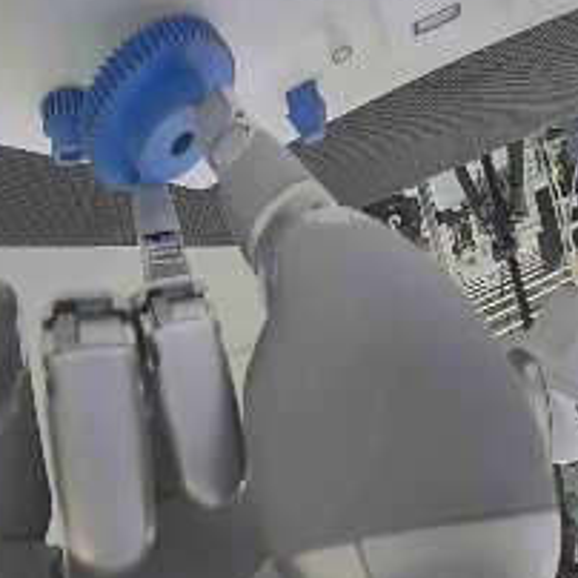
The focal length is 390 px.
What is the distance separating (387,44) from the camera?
0.585 ft

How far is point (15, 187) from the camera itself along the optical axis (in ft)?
0.61

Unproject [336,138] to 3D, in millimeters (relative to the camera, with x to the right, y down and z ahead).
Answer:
(38, -96, 297)

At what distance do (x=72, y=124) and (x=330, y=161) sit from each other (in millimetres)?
254

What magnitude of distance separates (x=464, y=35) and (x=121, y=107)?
0.18 m

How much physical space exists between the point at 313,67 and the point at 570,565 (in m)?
0.71

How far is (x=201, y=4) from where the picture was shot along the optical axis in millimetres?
119

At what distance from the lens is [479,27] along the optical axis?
180 millimetres

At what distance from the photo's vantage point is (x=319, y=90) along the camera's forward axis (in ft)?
0.67

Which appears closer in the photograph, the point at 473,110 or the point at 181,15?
the point at 181,15

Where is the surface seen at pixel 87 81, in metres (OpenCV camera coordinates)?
(-0.080, -0.066, 0.131)

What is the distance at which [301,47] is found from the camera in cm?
16.4

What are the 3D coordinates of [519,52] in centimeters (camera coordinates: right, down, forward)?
(17.4, -13.7, 23.6)

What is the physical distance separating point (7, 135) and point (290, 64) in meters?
0.14

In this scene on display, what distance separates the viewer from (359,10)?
0.485ft

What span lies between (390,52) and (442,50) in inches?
1.49

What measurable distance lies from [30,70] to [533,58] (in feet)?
1.09

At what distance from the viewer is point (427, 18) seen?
0.16 meters

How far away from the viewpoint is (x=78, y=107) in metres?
0.13
